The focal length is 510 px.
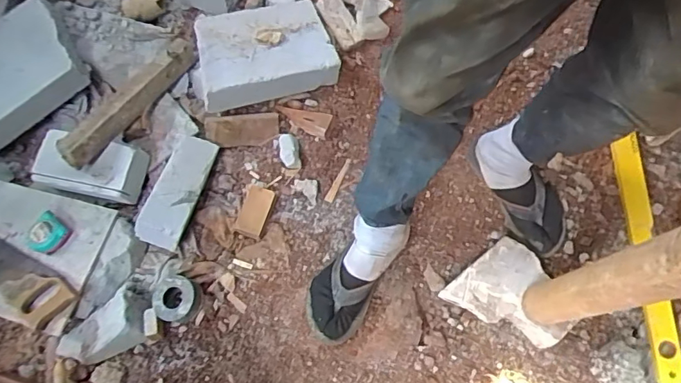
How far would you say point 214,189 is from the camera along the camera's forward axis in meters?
1.028

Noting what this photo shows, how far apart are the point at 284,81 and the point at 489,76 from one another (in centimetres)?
54.1

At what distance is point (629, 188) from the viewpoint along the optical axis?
1.038 meters

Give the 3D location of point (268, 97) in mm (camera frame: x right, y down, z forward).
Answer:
(-152, -200, 1083)

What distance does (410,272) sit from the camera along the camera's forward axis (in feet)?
3.251

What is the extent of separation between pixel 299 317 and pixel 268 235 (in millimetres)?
165

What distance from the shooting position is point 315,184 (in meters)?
1.039

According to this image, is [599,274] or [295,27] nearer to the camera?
[599,274]

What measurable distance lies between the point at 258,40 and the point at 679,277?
838 mm

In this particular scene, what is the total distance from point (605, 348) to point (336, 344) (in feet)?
1.653

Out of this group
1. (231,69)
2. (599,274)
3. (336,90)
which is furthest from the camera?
(336,90)

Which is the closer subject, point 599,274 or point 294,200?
point 599,274

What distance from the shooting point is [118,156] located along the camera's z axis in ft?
3.111

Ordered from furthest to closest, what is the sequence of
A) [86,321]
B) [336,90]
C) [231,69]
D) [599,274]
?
[336,90], [231,69], [86,321], [599,274]

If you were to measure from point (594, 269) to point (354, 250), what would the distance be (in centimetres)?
38.6

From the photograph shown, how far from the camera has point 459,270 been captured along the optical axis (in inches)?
39.69

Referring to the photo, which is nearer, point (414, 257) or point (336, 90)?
point (414, 257)

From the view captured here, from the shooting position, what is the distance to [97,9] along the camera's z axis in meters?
1.100

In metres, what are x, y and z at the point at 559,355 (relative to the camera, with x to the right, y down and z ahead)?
(0.407, 0.305, 0.948)

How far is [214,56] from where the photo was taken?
3.251 ft

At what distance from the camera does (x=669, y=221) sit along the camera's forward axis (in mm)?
1053

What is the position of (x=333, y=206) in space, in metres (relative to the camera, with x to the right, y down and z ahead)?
(-0.014, 0.030, 1.027)

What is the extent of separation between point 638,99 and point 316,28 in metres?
0.687
